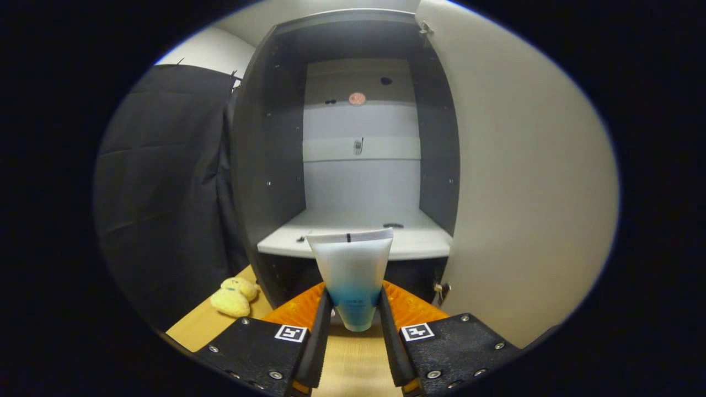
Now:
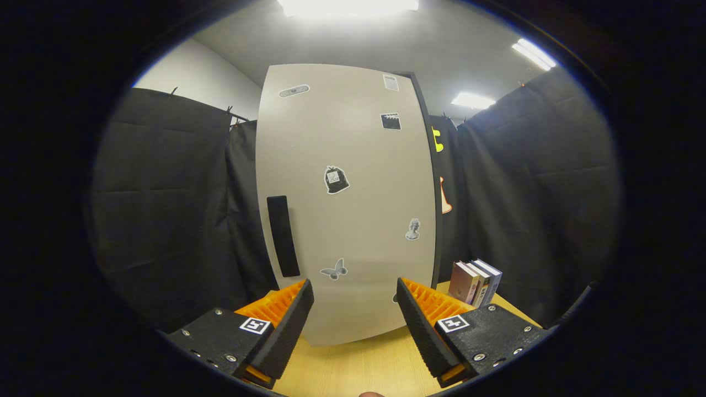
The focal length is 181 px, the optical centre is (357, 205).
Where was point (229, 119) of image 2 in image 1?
[232, 82]
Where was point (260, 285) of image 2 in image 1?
[245, 255]
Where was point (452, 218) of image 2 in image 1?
hidden
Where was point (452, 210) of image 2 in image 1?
hidden
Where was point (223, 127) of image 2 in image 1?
[225, 88]
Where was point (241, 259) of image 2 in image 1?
[226, 224]
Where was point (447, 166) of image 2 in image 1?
hidden
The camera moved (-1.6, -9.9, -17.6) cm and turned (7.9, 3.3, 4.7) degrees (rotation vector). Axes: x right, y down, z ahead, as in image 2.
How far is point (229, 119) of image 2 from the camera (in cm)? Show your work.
In image 1: (232, 82)
Lens distortion: too large to triangulate
Depth by eye ≈ 95.6 cm
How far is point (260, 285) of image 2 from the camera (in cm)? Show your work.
In image 1: (245, 255)
Lens distortion: too large to triangulate
Depth by eye ≈ 87.9 cm
